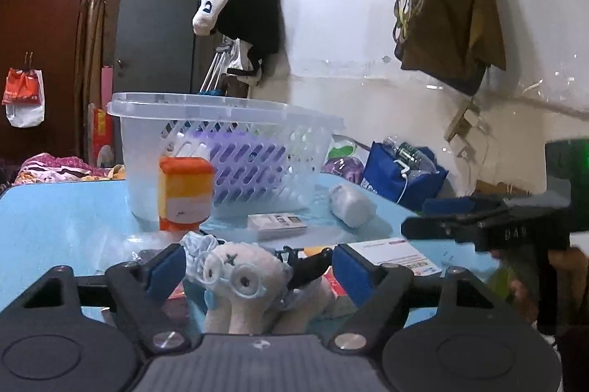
Q: What is the depth of the blue bag at column 403, row 175 relative to the white roll, as seen from the camera: closer or farther?
A: farther
Q: would the blue bag at column 403, row 175 travel farther from the camera or closer to it on its way to the orange bottle?
A: closer
Q: How do I get the small flat box at column 277, row 225 to the location of the orange bottle at column 186, row 194? Answer in camera directions: left/right, up/down, forward/back. (in cm) Count right and down and forward as positive.
A: -8.3, -3.6, -6.0
